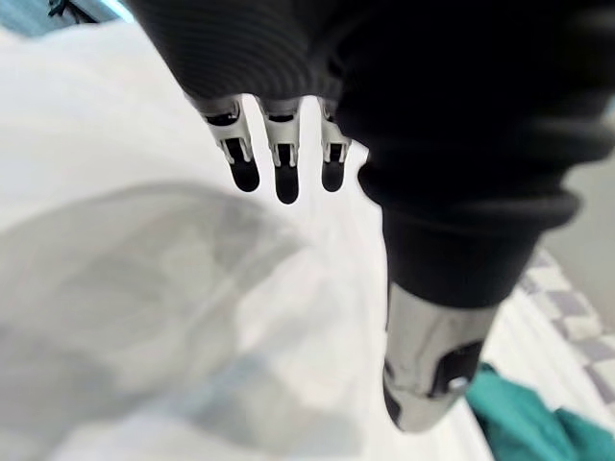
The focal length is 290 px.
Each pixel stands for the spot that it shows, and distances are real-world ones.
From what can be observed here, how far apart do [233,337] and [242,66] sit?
12.5cm

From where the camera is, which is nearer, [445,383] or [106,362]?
[445,383]

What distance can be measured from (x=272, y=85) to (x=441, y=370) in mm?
101

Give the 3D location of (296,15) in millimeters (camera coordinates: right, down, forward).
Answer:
(-4, -47, 61)

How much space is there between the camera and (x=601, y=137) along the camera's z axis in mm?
56

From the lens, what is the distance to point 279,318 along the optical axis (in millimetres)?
165

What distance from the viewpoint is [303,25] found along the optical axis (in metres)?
0.062

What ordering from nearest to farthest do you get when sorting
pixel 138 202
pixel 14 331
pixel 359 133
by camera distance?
pixel 359 133 < pixel 14 331 < pixel 138 202

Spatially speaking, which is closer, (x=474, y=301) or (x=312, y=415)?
(x=474, y=301)

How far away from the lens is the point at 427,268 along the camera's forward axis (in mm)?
79

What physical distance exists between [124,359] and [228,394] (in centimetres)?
5.0

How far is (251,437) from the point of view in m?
0.131

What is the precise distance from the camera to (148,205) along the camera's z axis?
176mm

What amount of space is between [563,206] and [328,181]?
0.116 m

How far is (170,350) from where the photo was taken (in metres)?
0.141

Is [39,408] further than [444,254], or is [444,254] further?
[39,408]

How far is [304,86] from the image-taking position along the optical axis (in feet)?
0.265

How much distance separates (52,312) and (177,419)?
7.6cm

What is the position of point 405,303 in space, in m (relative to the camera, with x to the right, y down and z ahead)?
(0.027, 0.019, 0.088)

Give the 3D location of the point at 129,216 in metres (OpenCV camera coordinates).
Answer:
(-0.109, -0.013, 0.169)

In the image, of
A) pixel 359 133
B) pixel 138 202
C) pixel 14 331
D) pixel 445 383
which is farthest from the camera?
pixel 138 202

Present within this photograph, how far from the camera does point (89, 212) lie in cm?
16.2

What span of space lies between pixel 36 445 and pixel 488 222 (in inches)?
6.68
